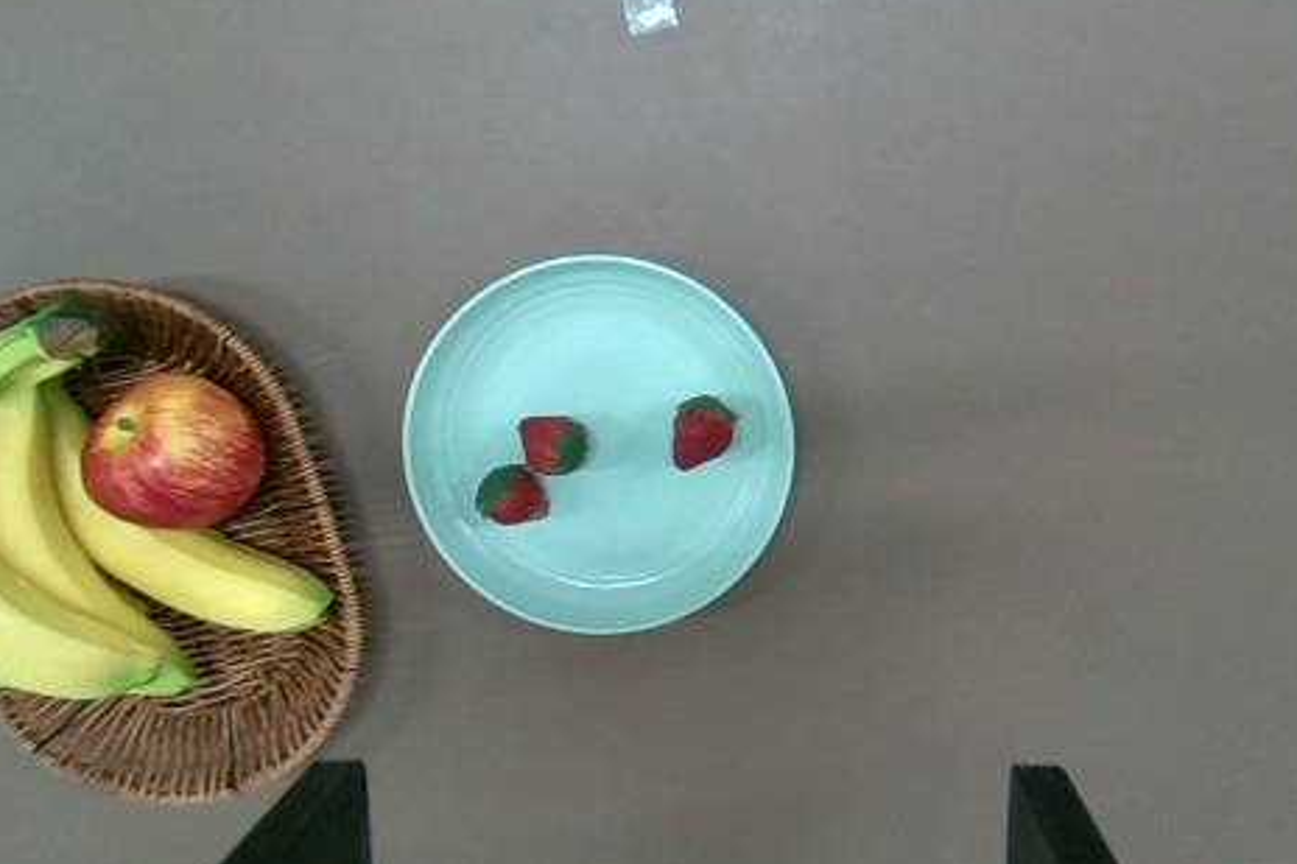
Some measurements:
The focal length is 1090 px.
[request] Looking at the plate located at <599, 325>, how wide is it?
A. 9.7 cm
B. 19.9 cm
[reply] B
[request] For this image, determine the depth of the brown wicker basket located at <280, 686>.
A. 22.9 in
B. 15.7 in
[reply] A
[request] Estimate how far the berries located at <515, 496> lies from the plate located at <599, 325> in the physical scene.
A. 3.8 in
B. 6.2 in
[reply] A
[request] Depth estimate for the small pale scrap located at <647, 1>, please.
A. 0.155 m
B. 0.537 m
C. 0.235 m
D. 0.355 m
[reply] B
